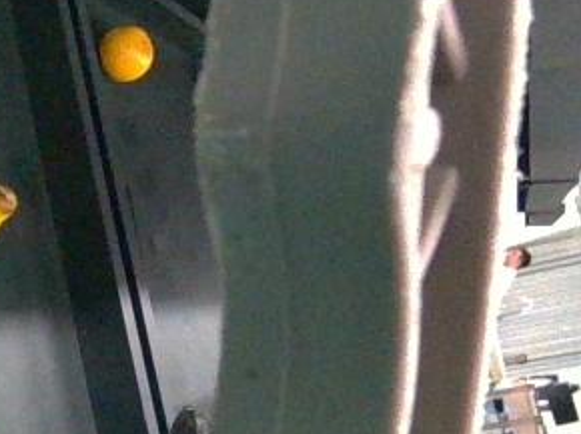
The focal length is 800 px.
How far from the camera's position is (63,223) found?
892 millimetres

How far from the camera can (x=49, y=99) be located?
2.997 ft

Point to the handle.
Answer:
(327, 239)

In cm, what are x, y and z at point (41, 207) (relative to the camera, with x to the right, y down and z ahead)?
(-28.3, -1.2, 88.0)

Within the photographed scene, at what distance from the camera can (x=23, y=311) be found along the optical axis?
0.793 meters

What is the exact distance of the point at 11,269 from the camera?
79.4 cm

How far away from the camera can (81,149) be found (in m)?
0.899

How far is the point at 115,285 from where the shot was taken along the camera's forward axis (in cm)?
87.4

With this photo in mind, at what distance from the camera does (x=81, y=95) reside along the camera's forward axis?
0.911 meters

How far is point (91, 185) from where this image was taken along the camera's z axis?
2.926 ft
